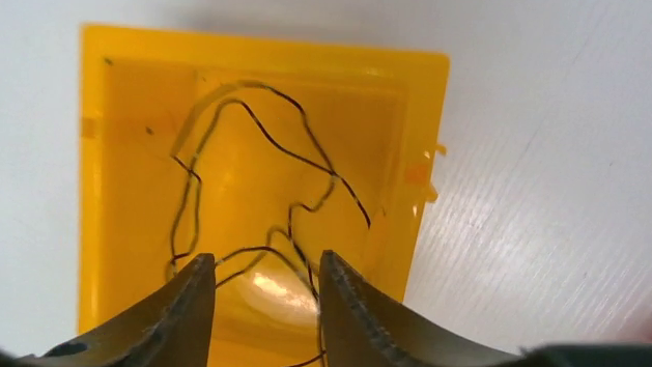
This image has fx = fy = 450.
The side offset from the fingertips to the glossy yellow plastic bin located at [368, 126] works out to 2 inches right.
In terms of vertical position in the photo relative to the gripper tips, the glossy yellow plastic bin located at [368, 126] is further up.
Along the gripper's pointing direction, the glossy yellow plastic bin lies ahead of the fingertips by 3 inches.
